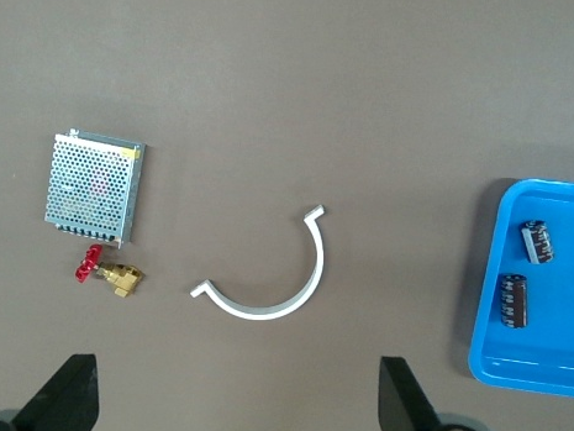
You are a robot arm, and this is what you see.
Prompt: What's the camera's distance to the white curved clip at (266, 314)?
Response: 61.0 cm or so.

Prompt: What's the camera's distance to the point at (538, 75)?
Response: 57.7 cm or so.

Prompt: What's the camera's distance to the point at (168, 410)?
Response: 65.9 cm or so.

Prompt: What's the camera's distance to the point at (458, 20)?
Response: 56.6 cm or so.

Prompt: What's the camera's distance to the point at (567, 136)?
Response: 58.9 cm or so.

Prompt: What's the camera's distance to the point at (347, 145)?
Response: 59.3 cm or so.

